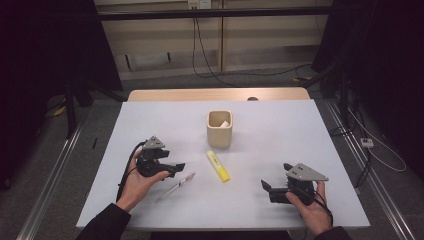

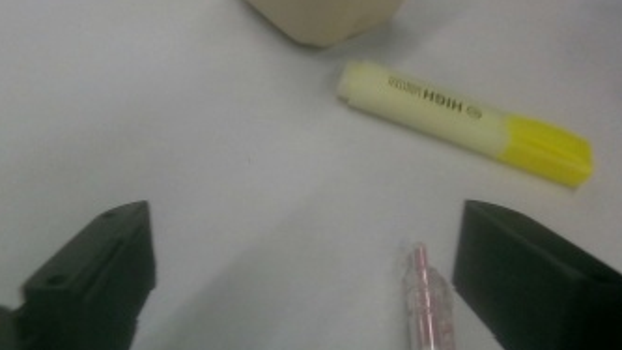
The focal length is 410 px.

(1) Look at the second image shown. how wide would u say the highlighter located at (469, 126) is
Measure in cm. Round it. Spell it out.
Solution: Two centimetres.
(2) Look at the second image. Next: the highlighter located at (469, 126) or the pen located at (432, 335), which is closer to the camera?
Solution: The pen.
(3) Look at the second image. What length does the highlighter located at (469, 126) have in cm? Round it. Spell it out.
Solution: Twelve centimetres.
